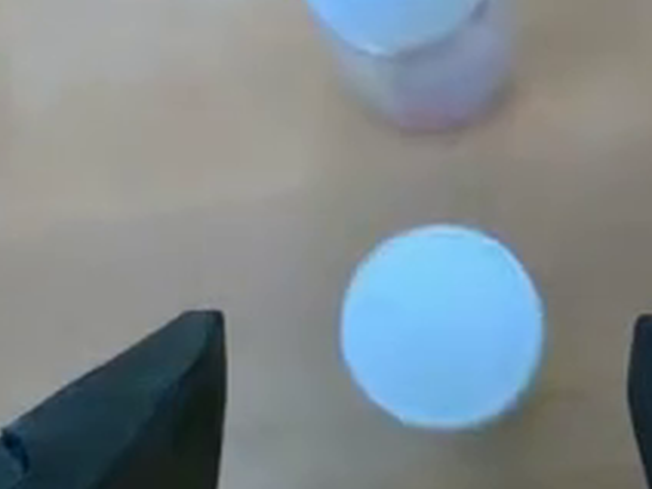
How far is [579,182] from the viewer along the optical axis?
0.198 meters

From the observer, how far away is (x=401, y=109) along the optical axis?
0.639 ft

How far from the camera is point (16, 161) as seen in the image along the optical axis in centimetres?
22.8

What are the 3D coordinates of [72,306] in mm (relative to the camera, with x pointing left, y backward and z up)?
(55, -219, -13)

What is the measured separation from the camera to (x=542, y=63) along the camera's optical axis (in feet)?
0.670

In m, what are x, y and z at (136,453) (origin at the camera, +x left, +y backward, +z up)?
(0.014, -0.074, -0.015)

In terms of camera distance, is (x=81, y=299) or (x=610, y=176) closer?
(x=610, y=176)

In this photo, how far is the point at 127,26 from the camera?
0.750 ft

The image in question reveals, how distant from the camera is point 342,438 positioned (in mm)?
200

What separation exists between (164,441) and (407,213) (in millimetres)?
130

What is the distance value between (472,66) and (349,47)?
0.027 meters

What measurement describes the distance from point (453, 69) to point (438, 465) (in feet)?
0.250

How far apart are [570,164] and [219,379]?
4.68 inches

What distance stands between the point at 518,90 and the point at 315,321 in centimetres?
6.3

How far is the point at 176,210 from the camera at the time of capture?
217 millimetres

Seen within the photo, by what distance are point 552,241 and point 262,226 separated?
60 mm

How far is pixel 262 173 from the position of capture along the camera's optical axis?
0.214 metres

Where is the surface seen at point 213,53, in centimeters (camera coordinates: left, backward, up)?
(2.5, -22.2, 4.3)

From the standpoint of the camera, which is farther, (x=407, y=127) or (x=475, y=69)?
(x=407, y=127)

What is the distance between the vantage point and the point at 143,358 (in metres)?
0.093

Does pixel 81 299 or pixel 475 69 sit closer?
pixel 475 69
